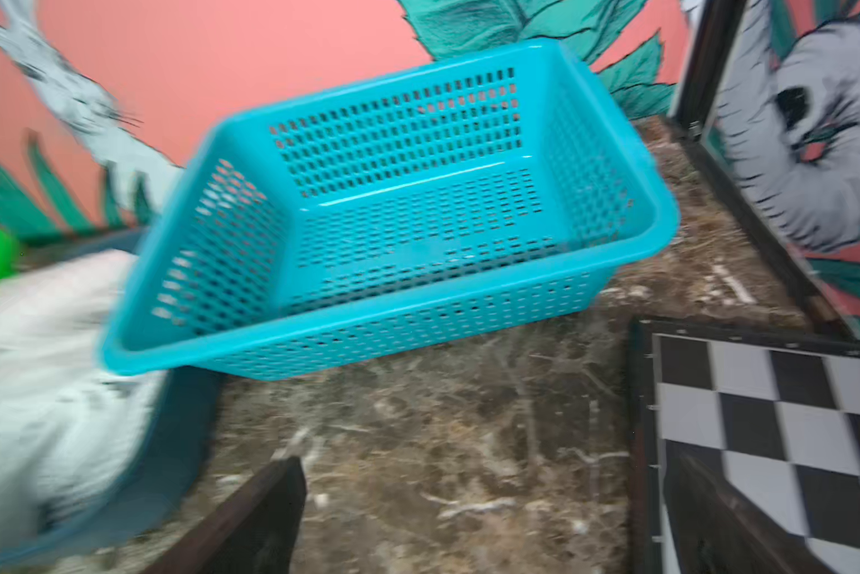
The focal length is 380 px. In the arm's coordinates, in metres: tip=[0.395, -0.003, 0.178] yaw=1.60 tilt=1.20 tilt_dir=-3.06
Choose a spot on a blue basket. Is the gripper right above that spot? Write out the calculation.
Blue basket: at (433, 204)
Where the gripper would land: (523, 564)
Error right in the image ≈ -0.073 m
Error up in the image ≈ 0.289 m
Image right, in the arm's axes = (cos(yaw), sin(yaw)) = (cos(1.60), sin(1.60)) = (-0.029, 1.000)
Image up, in the arm's axes = (-sin(yaw), cos(yaw)) = (-1.000, -0.029)
Move = error right · image right + error up · image up = -0.073 · (-0.029, 1.000) + 0.289 · (-1.000, -0.029) = (-0.287, -0.081) m
Target = tip + move = (0.395, -0.003) + (-0.287, -0.081) = (0.108, -0.084) m
Distance to move = √((-0.287)² + (-0.081)²) = 0.298 m
Lined up (within 0.02 m)? 0.298 ≥ 0.02, so no
